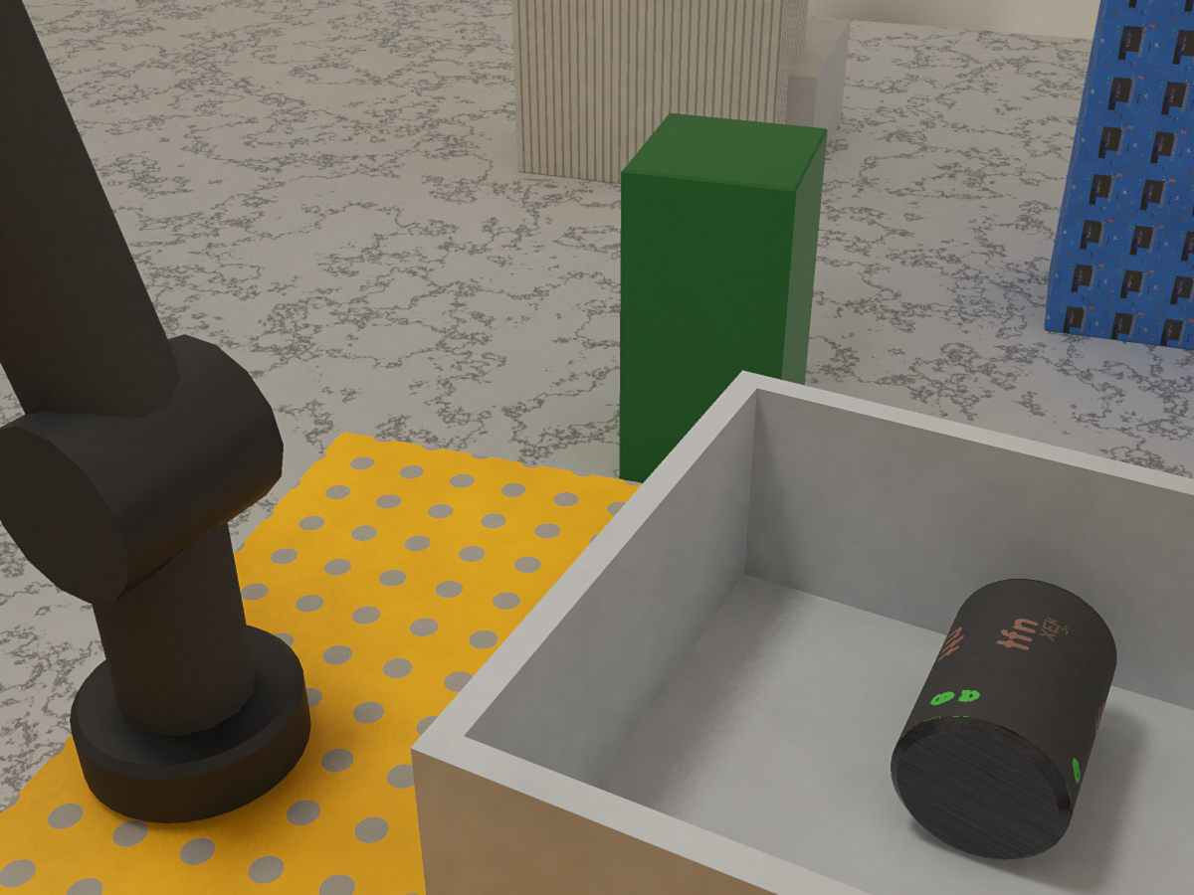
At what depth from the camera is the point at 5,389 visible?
2.612 metres

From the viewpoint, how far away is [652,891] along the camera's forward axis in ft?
1.470

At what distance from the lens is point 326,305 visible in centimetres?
290.7

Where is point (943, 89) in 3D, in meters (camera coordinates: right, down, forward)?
(1.047, -1.083, 4.121)

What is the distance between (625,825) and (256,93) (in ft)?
13.079

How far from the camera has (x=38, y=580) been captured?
2112mm

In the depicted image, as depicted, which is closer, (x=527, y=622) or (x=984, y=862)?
(x=527, y=622)

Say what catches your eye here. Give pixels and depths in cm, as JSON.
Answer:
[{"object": "can", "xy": [1007, 720], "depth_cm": 54.4}]

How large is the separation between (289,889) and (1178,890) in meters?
0.369

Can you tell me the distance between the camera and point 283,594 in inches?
28.97

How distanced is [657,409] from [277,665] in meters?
1.635

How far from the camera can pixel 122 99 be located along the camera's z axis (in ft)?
13.330

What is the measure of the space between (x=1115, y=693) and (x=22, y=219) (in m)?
0.530

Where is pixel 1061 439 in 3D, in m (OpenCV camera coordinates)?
(0.832, -0.015, 2.447)

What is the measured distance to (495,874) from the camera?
486 mm

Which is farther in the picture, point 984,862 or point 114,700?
point 114,700

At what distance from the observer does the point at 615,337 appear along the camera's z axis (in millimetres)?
2780

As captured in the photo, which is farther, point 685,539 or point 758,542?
point 758,542
